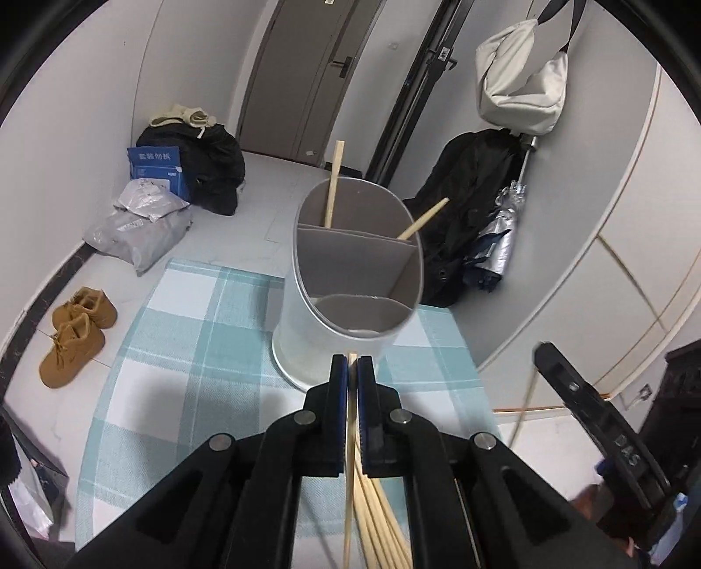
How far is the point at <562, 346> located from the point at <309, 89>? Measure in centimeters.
242.9 cm

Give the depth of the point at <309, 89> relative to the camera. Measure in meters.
1.761 m

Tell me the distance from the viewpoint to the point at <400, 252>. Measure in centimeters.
23.2 cm

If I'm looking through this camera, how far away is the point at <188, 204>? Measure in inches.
39.6 in

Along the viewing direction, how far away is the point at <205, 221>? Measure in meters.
1.118 m

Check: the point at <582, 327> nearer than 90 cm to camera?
Yes

